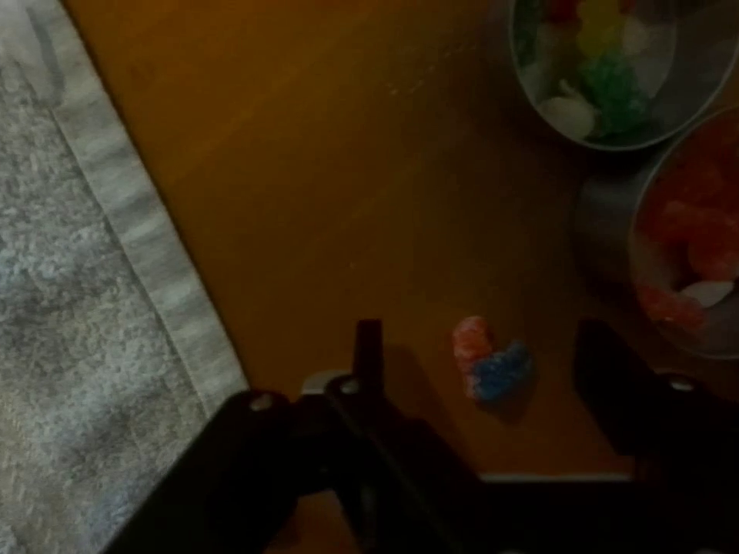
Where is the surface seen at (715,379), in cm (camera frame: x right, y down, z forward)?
(12.6, 3.7, 20.3)

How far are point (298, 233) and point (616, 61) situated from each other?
103mm

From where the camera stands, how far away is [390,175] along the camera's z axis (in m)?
0.17

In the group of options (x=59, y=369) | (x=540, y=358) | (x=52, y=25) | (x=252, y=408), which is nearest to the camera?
(x=252, y=408)

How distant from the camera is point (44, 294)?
0.519ft

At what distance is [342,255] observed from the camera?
0.565 ft

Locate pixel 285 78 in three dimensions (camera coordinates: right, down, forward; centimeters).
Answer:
(-2.4, -5.6, 15.9)

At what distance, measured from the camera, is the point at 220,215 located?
0.16 metres

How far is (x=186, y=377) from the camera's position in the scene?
17.0 centimetres

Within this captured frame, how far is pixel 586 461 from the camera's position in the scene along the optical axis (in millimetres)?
201

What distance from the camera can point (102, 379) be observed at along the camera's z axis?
16.6 centimetres

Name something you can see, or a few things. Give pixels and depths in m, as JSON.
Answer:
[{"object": "table", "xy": [322, 177], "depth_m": 0.167}]

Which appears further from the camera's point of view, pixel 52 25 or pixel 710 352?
pixel 710 352

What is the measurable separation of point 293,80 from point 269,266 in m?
0.05

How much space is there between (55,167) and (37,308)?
0.04 m

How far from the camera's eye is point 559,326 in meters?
0.19

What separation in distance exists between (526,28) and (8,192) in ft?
0.49
